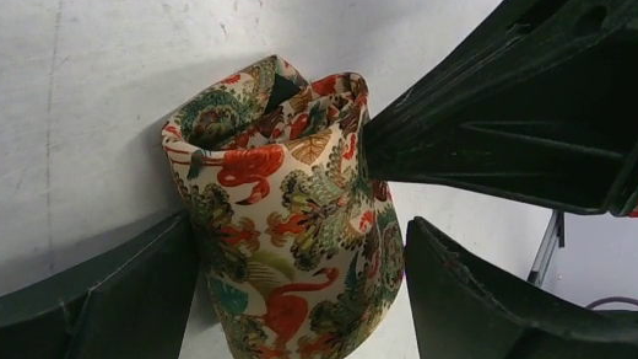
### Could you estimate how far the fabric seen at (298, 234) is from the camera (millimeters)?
About 125 millimeters

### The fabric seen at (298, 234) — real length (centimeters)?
About 9.8 centimeters

